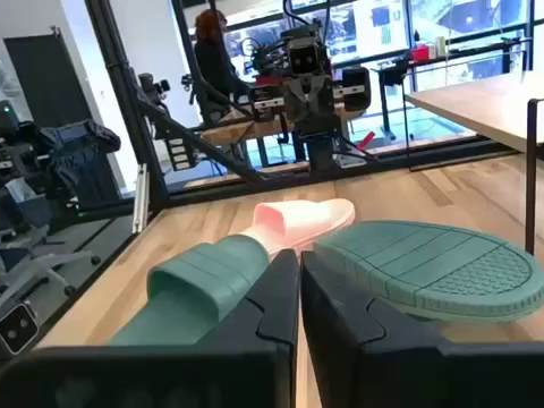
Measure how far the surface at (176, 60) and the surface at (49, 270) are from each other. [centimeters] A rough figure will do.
312 cm.

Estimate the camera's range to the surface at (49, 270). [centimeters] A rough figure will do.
66 cm.

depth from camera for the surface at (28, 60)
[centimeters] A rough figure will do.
311 cm.

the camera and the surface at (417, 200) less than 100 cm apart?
Yes.

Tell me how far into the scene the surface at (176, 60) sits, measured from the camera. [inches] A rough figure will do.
133 in.

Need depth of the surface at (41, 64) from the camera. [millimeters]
3150 mm.

